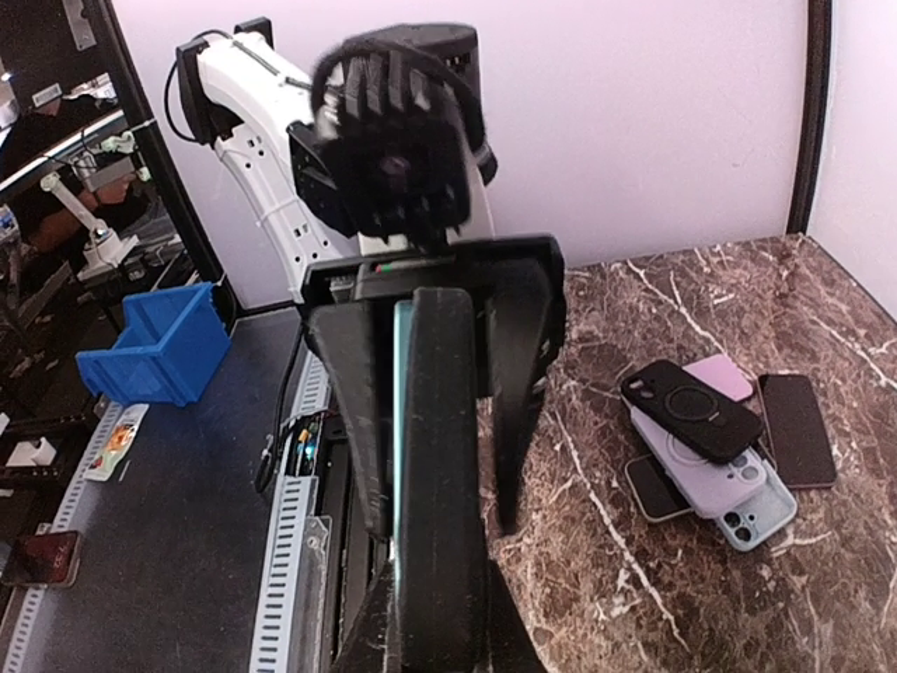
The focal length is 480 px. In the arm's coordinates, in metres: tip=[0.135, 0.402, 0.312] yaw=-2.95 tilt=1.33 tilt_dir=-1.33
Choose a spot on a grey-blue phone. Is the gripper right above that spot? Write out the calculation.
Grey-blue phone: at (749, 525)
Spot straight below the gripper: (437, 582)
Error right in the image ≈ 0.223 m
Error up in the image ≈ 0.117 m
Image right, in the arm's axes = (cos(yaw), sin(yaw)) = (cos(-2.95), sin(-2.95)) = (-0.982, -0.190)
Image up, in the arm's axes = (-sin(yaw), cos(yaw)) = (0.190, -0.982)
Move = error right * image right + error up * image up = 0.223 * (-0.982, -0.190) + 0.117 * (0.190, -0.982) = (-0.197, -0.157) m
Goal = tip + move = (0.135, 0.402) + (-0.197, -0.157) = (-0.062, 0.245) m
Distance to move = sqrt((-0.197)^2 + (-0.157)^2) = 0.252 m
Lined up (within 0.02 m)? 0.252 >= 0.02, so no
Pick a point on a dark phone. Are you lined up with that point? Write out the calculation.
Dark phone: at (711, 424)
Spot straight below the gripper: (437, 582)
Error right in the image ≈ 0.212 m
Error up in the image ≈ 0.214 m
Image right, in the arm's axes = (cos(yaw), sin(yaw)) = (cos(-2.95), sin(-2.95)) = (-0.982, -0.190)
Image up, in the arm's axes = (-sin(yaw), cos(yaw)) = (0.190, -0.982)
Move = error right * image right + error up * image up = 0.212 * (-0.982, -0.190) + 0.214 * (0.190, -0.982) = (-0.168, -0.250) m
Goal = tip + move = (0.135, 0.402) + (-0.168, -0.250) = (-0.033, 0.152) m
Distance to move = sqrt((-0.168)^2 + (-0.250)^2) = 0.301 m
Lined up (within 0.02 m)? 0.301 >= 0.02, so no
